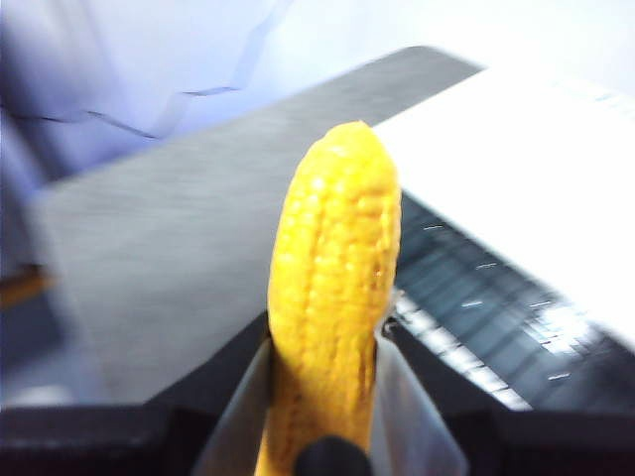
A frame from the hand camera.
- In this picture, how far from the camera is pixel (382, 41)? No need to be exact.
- Approximately 1.00 m.
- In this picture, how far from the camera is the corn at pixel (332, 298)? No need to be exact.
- Approximately 0.11 m.
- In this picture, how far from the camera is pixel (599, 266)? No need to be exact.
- Approximately 0.25 m.
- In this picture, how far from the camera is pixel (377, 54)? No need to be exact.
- Approximately 1.04 m.
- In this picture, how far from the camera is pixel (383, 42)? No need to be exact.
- Approximately 1.00 m.
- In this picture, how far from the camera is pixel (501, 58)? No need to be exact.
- Approximately 0.81 m.
